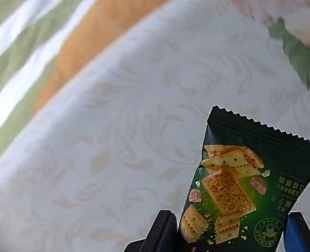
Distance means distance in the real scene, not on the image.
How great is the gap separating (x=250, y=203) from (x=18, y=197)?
179 millimetres

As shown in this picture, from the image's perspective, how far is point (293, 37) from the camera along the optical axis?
203 mm

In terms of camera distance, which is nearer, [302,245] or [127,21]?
[302,245]

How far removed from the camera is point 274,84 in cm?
19.9

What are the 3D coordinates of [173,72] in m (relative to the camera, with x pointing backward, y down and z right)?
(-0.206, -0.039, 0.012)

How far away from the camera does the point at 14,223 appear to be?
19.6cm

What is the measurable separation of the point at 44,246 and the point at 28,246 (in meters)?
0.014

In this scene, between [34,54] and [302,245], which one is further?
[34,54]

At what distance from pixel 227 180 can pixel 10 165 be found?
0.583ft

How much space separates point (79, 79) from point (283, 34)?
0.165m

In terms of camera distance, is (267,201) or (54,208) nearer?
(267,201)

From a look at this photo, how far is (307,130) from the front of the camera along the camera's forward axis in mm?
187

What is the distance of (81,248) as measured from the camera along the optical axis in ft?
0.628

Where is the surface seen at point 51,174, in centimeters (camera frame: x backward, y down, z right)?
(-20.5, 3.4, -8.1)

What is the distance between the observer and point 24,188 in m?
0.203

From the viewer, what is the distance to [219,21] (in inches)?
8.35

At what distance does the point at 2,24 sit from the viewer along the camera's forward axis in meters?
0.481
